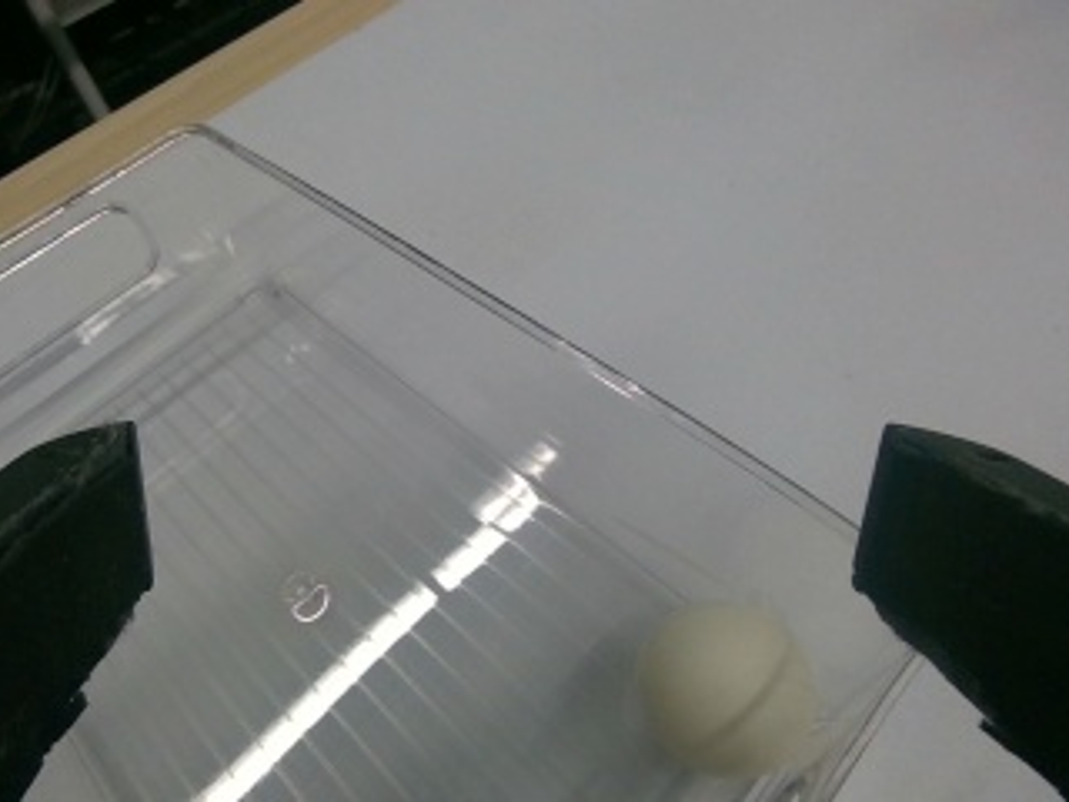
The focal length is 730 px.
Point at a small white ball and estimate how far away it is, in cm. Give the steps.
Position in the image: (729, 686)
Edge pixels: (653, 717), (803, 661)
Size in pixels = sqrt((803 - 653)^2 + (717 - 661)^2) = 160 px
Physical size: about 3.5 cm
Distance = focal length * physical size / size in pixels = 730 * 3.5 / 160 = 16.0 cm
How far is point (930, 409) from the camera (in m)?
0.233
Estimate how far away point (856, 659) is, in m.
0.194
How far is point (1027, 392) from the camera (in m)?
0.231
